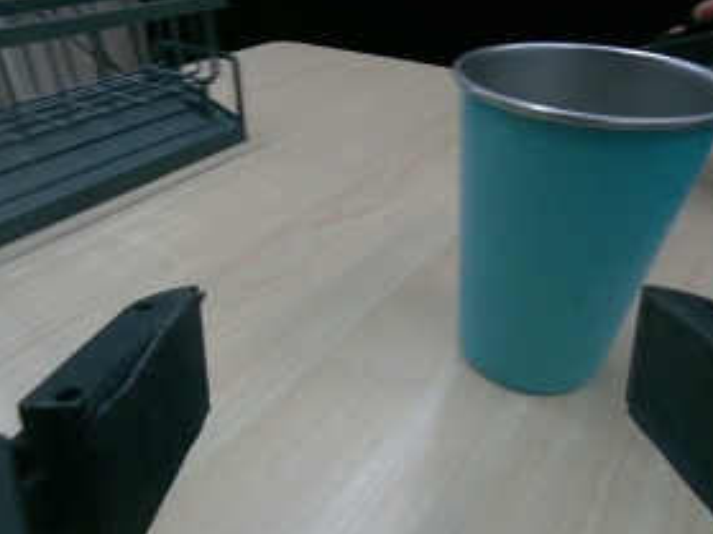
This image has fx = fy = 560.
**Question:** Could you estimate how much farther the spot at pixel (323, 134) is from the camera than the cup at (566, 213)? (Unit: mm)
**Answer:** 282 mm more distance.

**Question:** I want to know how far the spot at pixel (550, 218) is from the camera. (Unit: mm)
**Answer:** I'd say 165 mm.

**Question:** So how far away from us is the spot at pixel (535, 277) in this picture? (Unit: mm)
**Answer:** The spot at pixel (535, 277) sits about 179 mm away.

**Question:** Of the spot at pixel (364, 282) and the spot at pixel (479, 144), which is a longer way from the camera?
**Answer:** The spot at pixel (364, 282), by depth.

